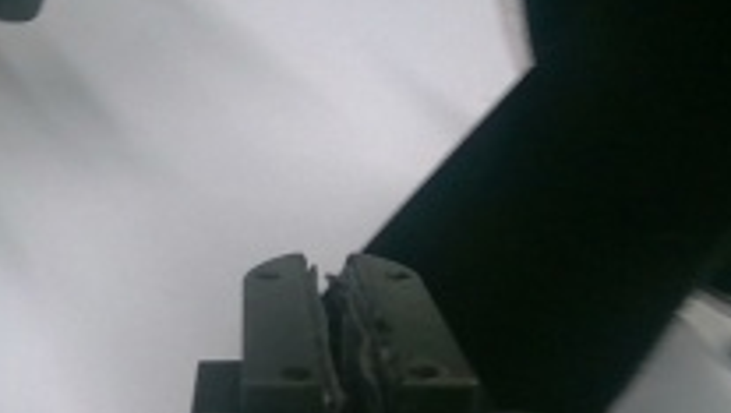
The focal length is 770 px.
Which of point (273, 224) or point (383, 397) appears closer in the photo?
point (383, 397)

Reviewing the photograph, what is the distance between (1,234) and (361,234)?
0.10 metres

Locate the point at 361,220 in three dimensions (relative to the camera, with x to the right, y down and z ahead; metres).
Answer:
(-0.002, 0.004, 0.224)

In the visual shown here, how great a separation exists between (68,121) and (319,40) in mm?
96

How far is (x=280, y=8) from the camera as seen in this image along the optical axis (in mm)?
298

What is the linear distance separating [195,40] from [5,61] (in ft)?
0.22

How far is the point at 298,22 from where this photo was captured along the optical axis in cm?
29.2

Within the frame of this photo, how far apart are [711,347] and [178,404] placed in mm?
136

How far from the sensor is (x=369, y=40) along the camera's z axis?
28.8 cm

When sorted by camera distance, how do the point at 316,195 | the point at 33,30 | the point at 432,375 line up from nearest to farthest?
the point at 432,375 → the point at 316,195 → the point at 33,30

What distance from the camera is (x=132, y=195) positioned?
220 mm

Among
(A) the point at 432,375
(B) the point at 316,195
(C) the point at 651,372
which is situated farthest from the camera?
(B) the point at 316,195

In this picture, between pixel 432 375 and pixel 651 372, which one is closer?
pixel 432 375

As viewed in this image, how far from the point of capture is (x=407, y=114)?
10.25 inches

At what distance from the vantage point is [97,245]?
206mm

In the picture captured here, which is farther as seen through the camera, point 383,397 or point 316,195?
point 316,195

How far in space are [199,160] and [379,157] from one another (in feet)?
0.18

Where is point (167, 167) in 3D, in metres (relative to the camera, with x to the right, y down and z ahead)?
(-0.061, -0.012, 0.231)

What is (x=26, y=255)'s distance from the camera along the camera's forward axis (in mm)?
200

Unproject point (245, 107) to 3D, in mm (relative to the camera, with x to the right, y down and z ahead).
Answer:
(-40, -32, 254)

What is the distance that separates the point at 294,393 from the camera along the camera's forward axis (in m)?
0.07

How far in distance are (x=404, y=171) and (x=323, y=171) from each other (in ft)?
0.08

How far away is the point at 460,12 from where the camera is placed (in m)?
0.31
